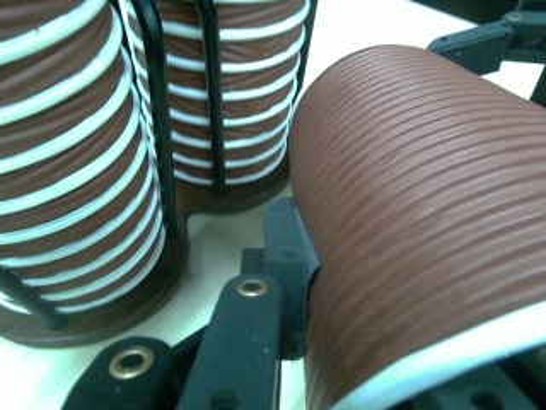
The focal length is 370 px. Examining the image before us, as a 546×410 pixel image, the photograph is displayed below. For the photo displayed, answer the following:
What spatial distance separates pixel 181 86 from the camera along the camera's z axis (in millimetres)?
165

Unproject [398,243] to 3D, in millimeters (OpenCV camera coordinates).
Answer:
(22, 7, 66)

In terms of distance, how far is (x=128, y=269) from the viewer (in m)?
0.157

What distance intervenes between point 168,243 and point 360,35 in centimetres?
29.9

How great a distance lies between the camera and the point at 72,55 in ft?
0.304

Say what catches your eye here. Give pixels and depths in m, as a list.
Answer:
- cup (458,212): 0.062 m

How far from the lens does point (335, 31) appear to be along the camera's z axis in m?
0.370

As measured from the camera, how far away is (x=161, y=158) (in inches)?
5.89

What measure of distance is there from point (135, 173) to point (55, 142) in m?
0.037

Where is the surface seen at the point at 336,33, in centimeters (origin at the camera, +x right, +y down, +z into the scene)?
(6.3, -17.0, 36.7)

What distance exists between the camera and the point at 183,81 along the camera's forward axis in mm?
163

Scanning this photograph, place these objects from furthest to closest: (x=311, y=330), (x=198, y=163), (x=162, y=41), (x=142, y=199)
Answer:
(x=198, y=163) → (x=142, y=199) → (x=162, y=41) → (x=311, y=330)

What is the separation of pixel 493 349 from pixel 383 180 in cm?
3.6

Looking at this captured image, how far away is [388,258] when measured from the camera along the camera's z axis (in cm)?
6.6

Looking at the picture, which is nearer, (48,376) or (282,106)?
(48,376)

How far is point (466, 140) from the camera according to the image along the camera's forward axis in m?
0.072

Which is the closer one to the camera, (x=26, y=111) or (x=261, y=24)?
(x=26, y=111)

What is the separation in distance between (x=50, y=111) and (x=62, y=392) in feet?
0.394
